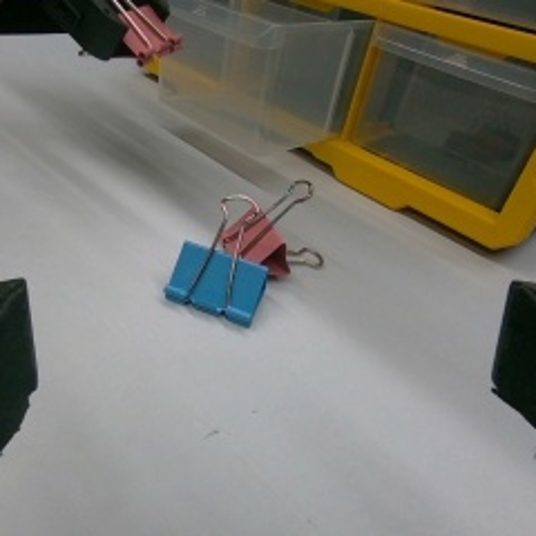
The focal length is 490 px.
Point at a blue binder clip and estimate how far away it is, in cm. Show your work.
Location: (217, 282)
Edge pixels: (189, 241), (267, 269)
Apparent size = sqrt((267 - 189)**2 + (269 - 241)**2) = 83 px
Physical size ~ 3.8 cm
Distance = focal length * physical size / apparent size = 490 * 3.8 / 83 = 22.4 cm
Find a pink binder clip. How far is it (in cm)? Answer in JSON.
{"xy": [264, 251], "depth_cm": 23.5}
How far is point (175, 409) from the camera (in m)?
0.18
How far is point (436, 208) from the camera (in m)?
0.30
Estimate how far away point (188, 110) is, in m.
0.35
